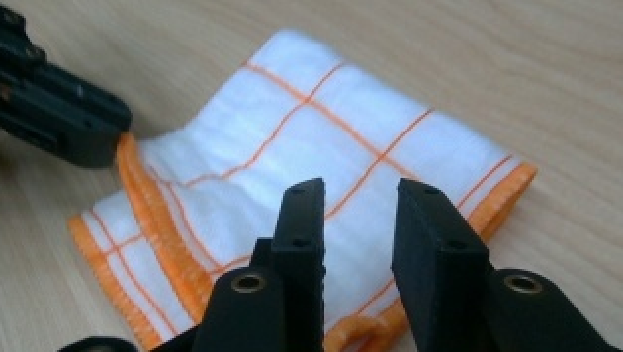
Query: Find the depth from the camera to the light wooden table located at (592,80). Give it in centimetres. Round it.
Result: approximately 21 cm
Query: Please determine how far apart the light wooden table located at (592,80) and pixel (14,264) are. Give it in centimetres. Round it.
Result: approximately 29 cm
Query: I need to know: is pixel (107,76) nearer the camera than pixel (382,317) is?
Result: no
